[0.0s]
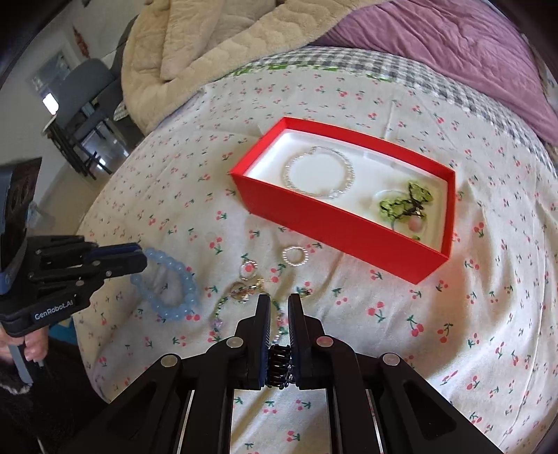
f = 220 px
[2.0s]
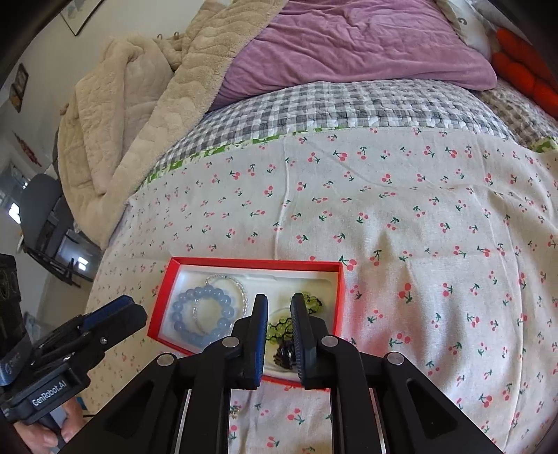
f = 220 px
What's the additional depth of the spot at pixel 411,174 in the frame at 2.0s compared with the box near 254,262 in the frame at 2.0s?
roughly 44 mm

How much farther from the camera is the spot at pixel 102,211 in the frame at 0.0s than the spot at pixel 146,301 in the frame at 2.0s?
47 mm

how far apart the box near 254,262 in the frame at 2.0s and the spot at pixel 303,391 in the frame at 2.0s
roughly 124 mm

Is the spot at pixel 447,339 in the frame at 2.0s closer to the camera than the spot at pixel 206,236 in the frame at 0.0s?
yep

